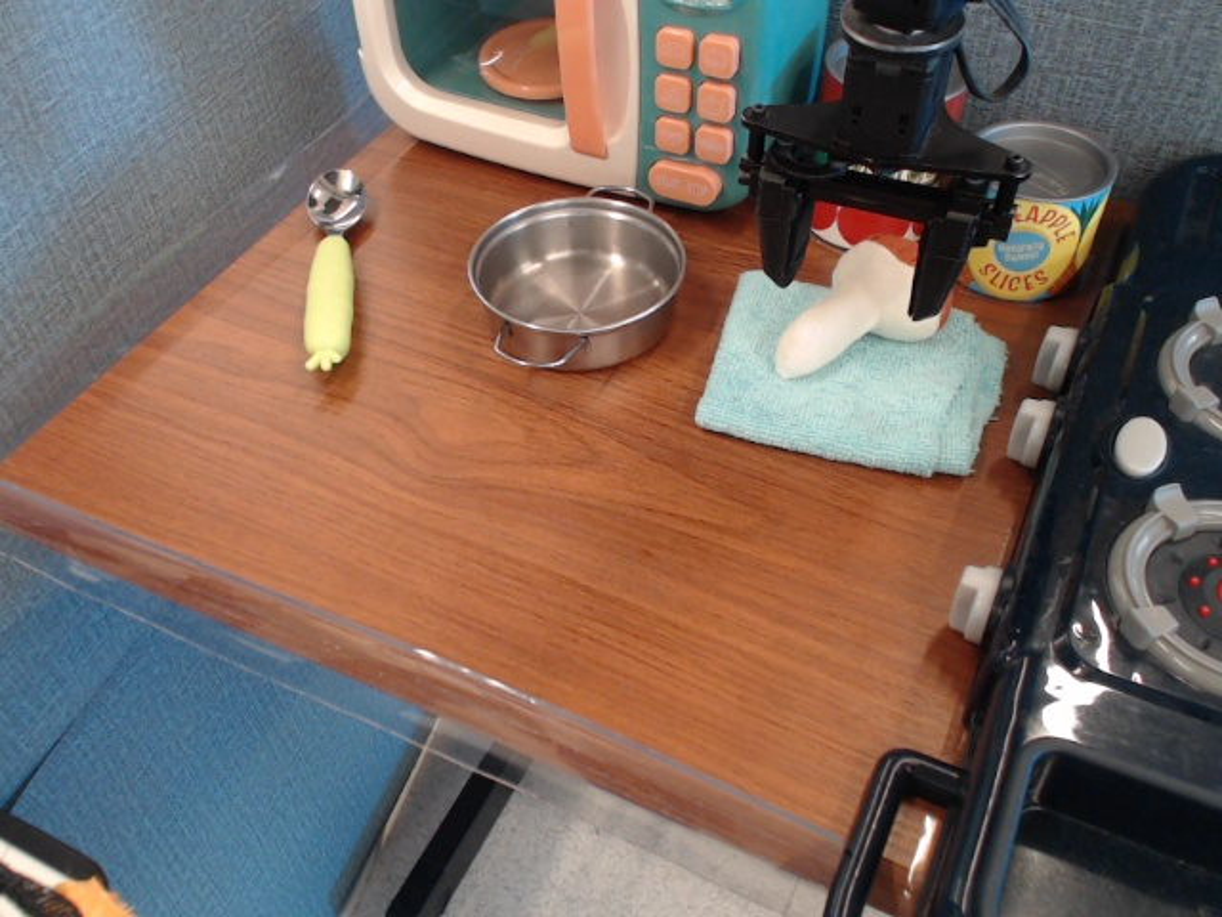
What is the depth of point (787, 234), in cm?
43.8
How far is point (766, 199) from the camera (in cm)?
43.1
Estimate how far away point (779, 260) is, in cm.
45.0
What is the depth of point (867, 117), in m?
0.39
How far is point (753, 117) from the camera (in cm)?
42.3
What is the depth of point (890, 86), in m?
0.38
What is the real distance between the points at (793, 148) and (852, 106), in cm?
3.8
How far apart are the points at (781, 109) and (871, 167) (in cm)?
4.4
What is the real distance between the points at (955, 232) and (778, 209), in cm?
6.5
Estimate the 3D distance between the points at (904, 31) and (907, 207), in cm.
7.0
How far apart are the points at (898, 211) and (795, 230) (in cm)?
4.0
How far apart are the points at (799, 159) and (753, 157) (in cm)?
1.7
